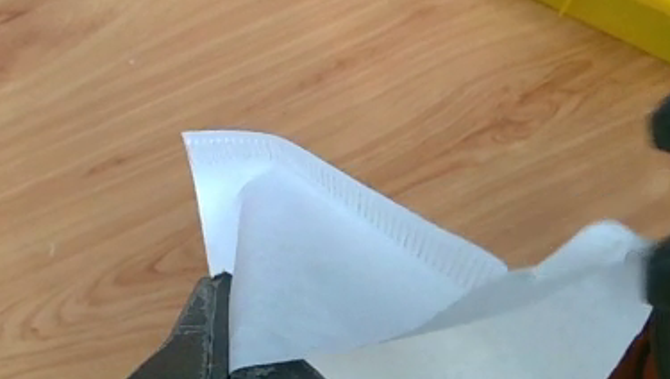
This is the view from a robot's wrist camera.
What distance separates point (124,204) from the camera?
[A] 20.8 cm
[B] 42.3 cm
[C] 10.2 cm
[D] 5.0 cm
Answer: B
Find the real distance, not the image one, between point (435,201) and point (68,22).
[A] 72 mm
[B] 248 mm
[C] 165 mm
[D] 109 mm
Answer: B
